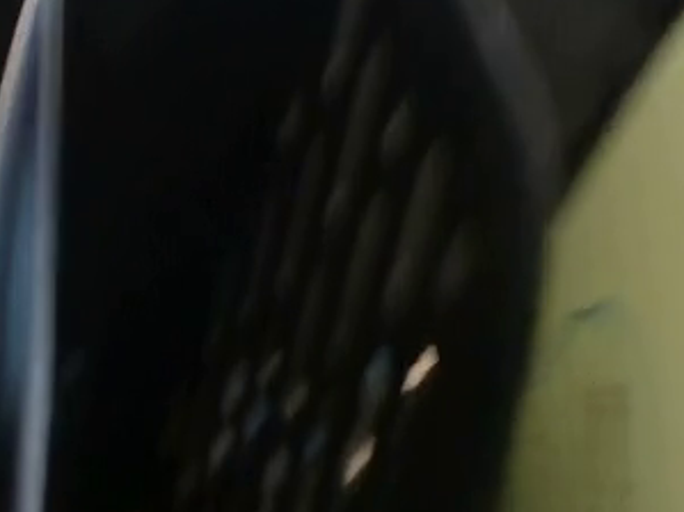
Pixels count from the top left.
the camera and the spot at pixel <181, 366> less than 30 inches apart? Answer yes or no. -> Yes
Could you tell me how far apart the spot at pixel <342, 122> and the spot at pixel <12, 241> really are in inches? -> 3.1 inches
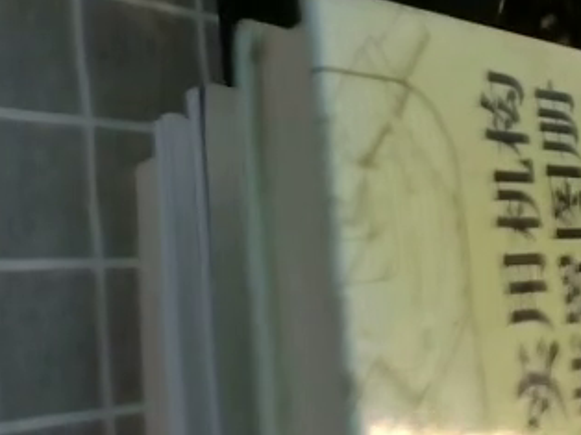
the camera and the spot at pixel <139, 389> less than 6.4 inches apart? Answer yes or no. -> No
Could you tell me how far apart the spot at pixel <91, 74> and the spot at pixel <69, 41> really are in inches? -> 0.5 inches
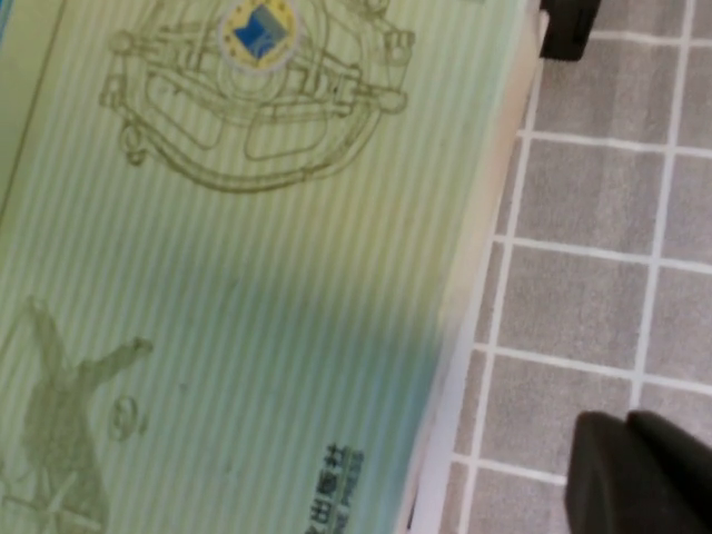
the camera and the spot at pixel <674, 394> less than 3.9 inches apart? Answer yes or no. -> No
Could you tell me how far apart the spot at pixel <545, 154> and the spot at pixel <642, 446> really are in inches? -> 6.4 inches
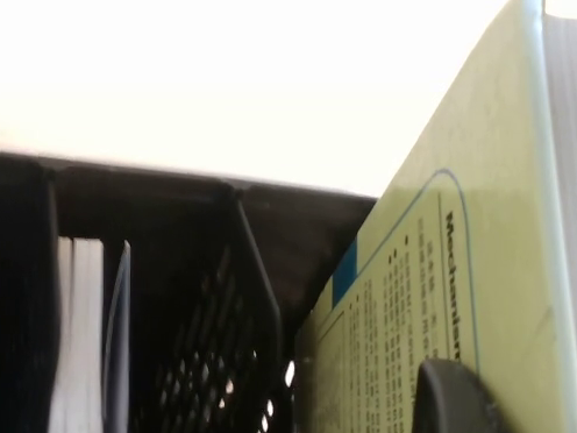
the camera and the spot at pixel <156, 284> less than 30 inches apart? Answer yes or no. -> Yes
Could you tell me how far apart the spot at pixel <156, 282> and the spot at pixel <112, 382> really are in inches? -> 4.4 inches
